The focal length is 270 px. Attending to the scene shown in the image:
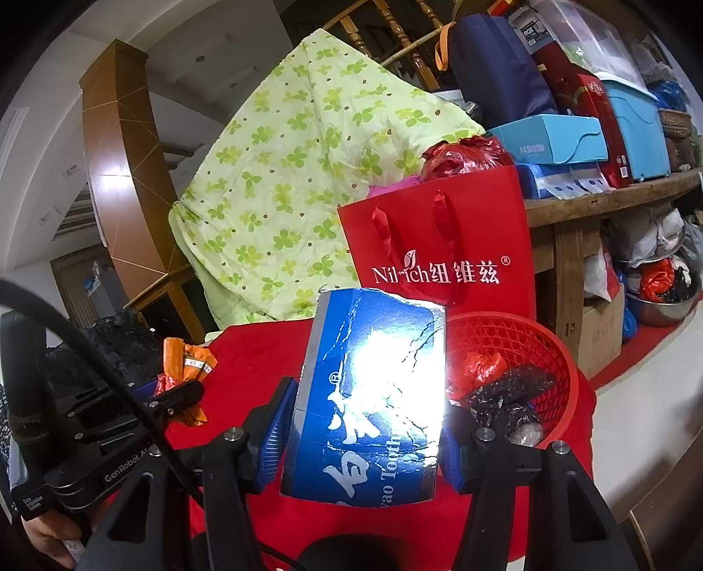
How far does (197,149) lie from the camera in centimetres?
312.9

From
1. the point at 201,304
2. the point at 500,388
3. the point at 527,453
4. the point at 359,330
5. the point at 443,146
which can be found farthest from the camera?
the point at 201,304

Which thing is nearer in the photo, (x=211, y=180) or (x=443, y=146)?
(x=443, y=146)

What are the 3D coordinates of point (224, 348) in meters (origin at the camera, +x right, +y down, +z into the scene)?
(-0.492, 0.144, 0.920)

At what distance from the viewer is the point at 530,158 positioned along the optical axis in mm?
441

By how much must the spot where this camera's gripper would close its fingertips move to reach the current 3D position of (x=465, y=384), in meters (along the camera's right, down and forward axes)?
(0.150, 0.068, 0.214)

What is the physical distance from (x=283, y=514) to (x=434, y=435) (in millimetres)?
374

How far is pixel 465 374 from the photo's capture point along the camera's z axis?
1.139 ft

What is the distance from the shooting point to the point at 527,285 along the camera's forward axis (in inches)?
13.37

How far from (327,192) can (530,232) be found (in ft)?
2.993

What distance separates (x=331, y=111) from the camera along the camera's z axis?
2.788ft

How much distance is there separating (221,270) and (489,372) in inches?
47.52

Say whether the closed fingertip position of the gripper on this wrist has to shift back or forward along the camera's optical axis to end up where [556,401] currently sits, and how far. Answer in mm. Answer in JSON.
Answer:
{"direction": "forward", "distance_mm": 107}

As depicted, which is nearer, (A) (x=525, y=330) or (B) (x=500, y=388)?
(B) (x=500, y=388)

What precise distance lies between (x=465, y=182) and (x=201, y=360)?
0.379 m

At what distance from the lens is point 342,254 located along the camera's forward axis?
1.170 meters

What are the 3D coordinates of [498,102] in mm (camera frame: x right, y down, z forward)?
(357, -521, 459)

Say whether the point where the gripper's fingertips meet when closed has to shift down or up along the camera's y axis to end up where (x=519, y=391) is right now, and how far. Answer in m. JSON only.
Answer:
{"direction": "down", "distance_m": 0.048}

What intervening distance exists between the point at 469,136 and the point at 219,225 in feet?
3.811

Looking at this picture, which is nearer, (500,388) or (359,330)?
(359,330)

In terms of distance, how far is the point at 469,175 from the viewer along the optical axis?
12.50 inches

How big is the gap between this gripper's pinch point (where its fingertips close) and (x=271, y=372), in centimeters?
68.9

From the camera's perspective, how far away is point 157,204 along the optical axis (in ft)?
3.543

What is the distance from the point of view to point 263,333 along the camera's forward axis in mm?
967

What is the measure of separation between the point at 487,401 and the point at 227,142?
1.489 m

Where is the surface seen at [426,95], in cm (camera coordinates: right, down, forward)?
(22.0, -66.8, 62.2)

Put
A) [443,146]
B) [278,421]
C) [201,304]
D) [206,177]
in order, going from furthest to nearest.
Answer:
[201,304] > [206,177] > [443,146] > [278,421]
